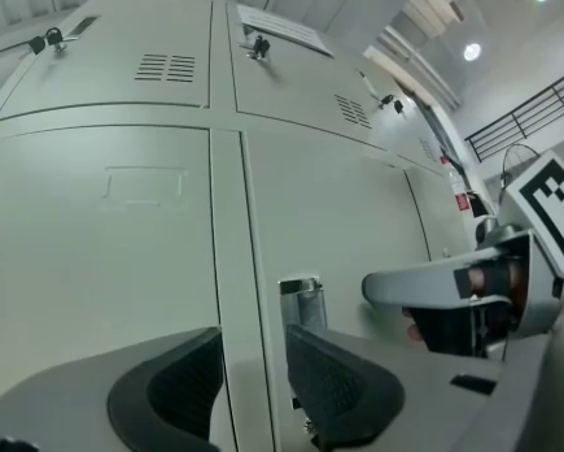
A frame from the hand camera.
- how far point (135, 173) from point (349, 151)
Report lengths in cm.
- About 25.2 centimetres
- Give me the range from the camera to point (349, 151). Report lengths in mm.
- About 258 millimetres
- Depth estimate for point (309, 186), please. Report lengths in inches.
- About 7.9 inches
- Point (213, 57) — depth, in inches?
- About 8.2 inches
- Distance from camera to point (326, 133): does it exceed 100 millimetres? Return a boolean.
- True
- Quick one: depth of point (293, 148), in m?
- About 0.210 metres
